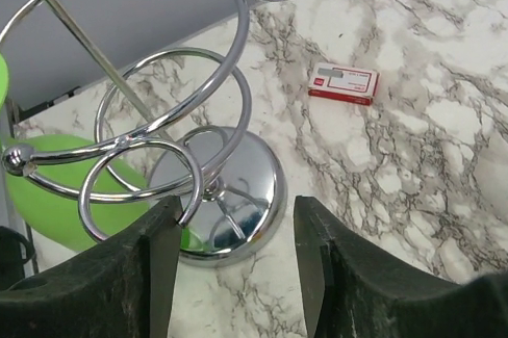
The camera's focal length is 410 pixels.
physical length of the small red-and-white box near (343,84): 70 mm
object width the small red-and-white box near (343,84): 37 mm
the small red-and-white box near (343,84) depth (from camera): 440 mm
